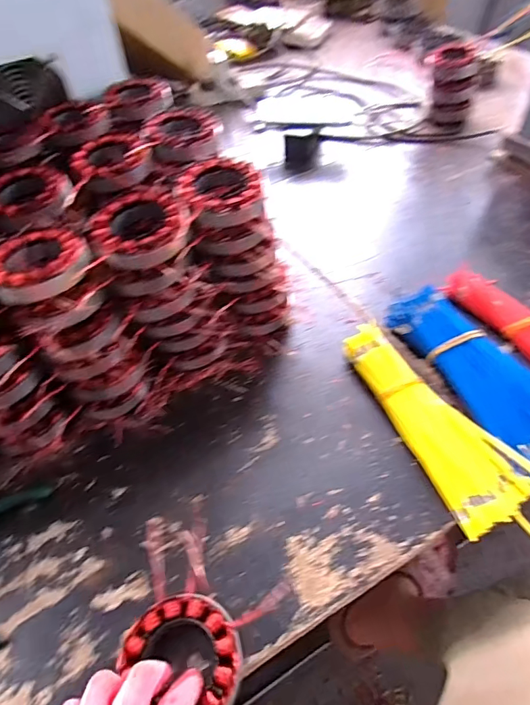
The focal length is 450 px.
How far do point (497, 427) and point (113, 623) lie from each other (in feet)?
1.29

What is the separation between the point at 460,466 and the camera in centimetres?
41.9

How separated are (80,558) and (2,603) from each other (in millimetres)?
69

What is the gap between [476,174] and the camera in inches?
31.41

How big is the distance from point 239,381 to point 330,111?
0.69 metres

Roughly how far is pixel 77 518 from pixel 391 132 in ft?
2.84

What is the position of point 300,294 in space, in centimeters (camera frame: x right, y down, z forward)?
(4.7, -7.6, 59.6)

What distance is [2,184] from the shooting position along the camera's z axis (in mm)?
477

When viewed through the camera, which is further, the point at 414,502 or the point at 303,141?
the point at 303,141

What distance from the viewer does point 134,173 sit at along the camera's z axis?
51.9cm

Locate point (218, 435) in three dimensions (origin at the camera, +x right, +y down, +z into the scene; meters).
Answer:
(-0.051, 0.089, 0.480)

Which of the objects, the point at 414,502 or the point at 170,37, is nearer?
the point at 414,502

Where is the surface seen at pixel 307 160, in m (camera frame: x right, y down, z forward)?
(0.081, -0.363, 0.855)

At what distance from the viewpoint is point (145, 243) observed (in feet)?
1.31

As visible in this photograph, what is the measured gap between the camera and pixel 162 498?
1.435 feet

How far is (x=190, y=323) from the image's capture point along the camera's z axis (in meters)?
0.48

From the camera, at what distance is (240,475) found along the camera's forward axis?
0.45 meters

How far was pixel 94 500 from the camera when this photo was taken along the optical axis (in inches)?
17.33

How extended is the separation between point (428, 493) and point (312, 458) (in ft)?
0.37

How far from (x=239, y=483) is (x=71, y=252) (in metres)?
0.27

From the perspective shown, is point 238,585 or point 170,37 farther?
point 170,37

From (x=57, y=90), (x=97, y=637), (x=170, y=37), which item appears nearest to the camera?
(x=97, y=637)

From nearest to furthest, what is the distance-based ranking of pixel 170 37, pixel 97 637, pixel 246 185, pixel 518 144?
pixel 97 637 → pixel 246 185 → pixel 518 144 → pixel 170 37
